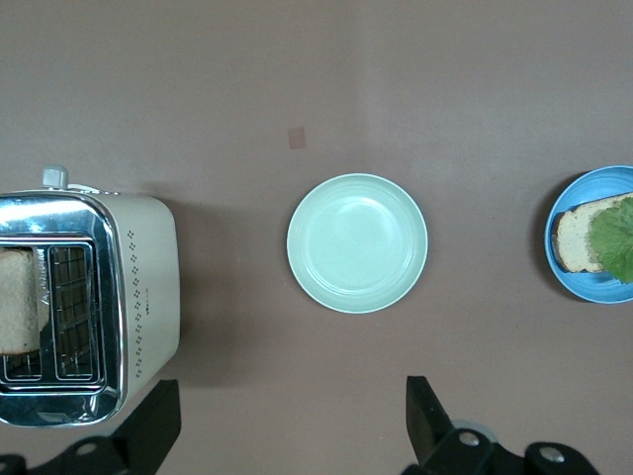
Query: With respect to the toaster at pixel (91,282), what is the relative position of the bread at pixel (18,312) along the camera's left/right, up/down and forward/back axes? (Unit: centimeters)
Result: 7.1 centimetres to the left, then 2.9 centimetres down, then 0.5 centimetres back.
Query: What is the camera-frame offset (left/right, up/down, forward/back) of the toaster at pixel (91,282) relative to the mint-green plate at pixel (357,232)? (Unit: centimeters)
Result: 28.6 centimetres to the left, then 5.5 centimetres down, then 17.1 centimetres back.
Query: The bread is fixed. To meet it, should the blue plate at pixel (598,287) go farther from the camera or closer to the camera? Reply with one of those two words.
Result: Closer.
Query: To reach the blue plate at pixel (598,287), which way would the bread need to slide across the image, right or left?
Result: Right.
Query: Would the mint-green plate at pixel (357,232) be too wide to fit between fingers spread 9.5 centimetres apart? Reply YES or NO.
Result: YES.
